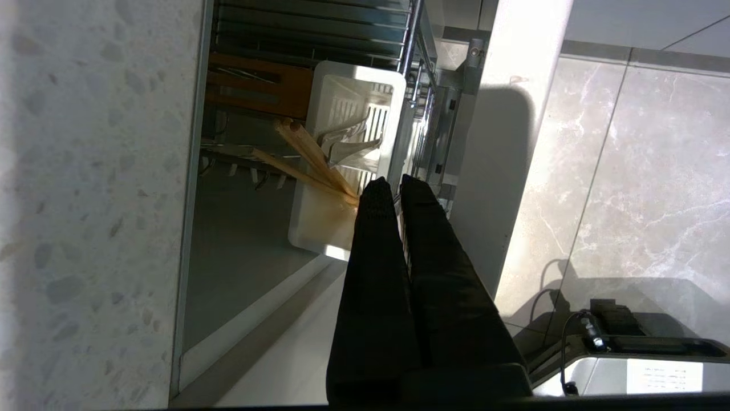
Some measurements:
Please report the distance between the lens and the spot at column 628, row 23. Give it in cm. 49.9 centimetres
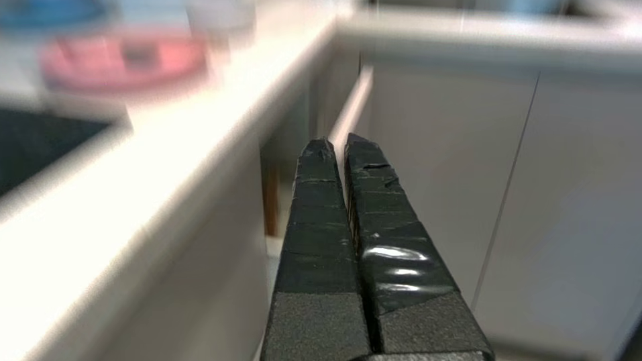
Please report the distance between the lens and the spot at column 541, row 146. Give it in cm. 82.1 centimetres
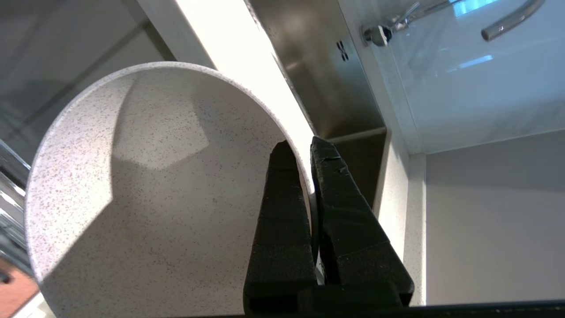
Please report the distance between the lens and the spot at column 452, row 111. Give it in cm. 81.3 centimetres
